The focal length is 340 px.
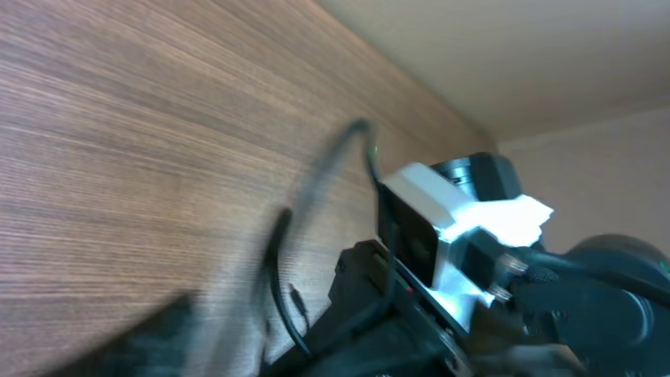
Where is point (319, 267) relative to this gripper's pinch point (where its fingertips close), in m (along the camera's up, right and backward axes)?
(-0.056, -0.017, -0.294)

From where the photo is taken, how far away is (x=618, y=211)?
68.4 centimetres

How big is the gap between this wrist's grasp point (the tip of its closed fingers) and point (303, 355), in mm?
66

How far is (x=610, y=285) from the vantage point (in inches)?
5.95

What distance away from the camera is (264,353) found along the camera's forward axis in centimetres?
32.4

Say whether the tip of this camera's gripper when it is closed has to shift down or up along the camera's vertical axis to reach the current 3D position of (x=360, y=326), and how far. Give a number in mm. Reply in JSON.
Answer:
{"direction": "down", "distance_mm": 28}

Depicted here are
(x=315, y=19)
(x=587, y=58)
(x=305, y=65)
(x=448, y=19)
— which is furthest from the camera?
(x=587, y=58)

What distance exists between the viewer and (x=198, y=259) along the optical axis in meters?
0.294

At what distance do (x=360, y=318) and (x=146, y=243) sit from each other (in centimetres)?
19.7

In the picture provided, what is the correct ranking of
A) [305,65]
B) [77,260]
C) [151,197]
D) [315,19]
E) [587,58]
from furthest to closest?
[587,58], [315,19], [305,65], [151,197], [77,260]

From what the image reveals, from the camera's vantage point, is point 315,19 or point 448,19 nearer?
point 315,19

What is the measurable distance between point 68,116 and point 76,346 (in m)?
0.161

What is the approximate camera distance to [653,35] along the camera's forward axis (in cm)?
49.8

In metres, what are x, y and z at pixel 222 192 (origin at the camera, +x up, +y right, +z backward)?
(-0.003, -0.107, -0.320)

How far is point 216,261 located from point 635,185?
80.0 cm

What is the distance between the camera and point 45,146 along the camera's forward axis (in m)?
0.232

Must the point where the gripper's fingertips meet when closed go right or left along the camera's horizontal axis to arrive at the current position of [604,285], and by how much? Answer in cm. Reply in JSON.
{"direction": "right", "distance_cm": 12.3}

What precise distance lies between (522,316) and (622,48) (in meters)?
0.582

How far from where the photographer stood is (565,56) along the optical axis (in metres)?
0.550

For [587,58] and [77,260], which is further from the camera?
[587,58]

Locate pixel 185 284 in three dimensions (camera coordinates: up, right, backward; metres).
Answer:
(-0.080, -0.126, -0.284)

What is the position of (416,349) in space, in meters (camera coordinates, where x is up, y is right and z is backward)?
(-0.068, 0.034, -0.144)

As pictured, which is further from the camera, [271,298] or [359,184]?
[359,184]

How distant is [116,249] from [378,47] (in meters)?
0.463

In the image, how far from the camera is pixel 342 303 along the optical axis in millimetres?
164

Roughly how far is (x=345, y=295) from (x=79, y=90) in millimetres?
248

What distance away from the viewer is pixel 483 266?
0.137 metres
